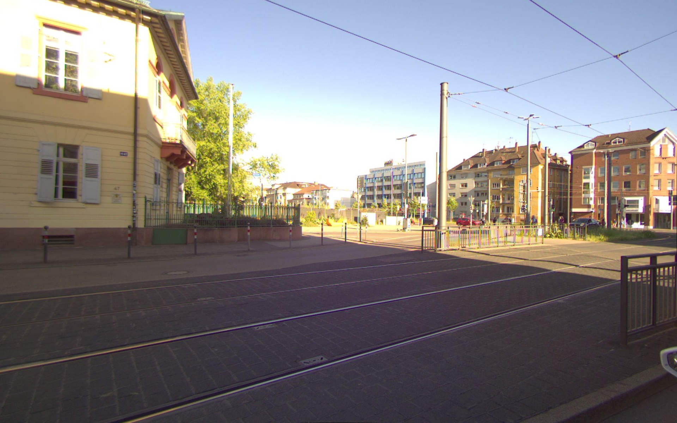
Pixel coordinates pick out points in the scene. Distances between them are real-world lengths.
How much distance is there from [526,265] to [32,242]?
16122mm

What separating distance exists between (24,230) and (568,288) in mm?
16288

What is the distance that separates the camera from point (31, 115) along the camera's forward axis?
12.0 metres

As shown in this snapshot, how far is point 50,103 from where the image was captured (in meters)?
12.4

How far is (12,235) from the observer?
11882 millimetres

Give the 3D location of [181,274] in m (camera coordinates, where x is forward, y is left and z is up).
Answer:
(7.89, 3.64, -1.32)

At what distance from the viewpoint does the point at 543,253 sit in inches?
496

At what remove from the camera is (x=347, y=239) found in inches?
721

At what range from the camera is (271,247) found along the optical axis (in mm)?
13720

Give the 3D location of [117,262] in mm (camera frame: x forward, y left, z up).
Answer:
(9893, 6375, -1324)

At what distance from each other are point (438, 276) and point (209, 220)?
38.2ft

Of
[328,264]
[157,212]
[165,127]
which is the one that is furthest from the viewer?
[165,127]

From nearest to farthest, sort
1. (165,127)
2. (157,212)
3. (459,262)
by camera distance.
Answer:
(459,262) < (157,212) < (165,127)

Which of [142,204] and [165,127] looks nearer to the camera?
[142,204]

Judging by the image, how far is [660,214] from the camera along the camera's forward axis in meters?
76.5

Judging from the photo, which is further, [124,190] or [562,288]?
[124,190]

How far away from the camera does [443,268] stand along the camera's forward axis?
350 inches

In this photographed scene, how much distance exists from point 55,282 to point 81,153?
7850 millimetres

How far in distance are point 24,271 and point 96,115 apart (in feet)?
23.4

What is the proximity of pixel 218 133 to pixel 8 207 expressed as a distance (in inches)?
1641

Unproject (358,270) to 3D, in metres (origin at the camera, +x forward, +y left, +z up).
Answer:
(8.40, -0.43, -1.32)

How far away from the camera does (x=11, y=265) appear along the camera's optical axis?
29.1ft

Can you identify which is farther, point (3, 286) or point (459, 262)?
point (459, 262)
